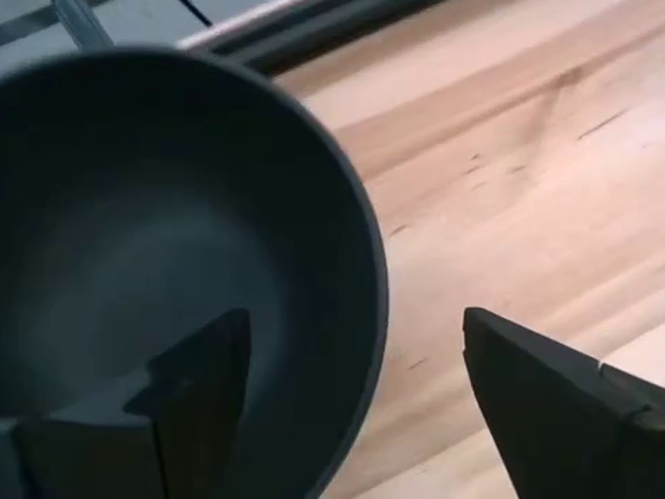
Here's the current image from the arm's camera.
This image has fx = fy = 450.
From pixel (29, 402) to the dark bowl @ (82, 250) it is 6.1 centimeters.
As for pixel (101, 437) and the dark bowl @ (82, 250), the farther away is the dark bowl @ (82, 250).
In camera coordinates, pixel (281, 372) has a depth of 17.3 centimeters.
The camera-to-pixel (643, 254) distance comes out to 19.6 centimeters.
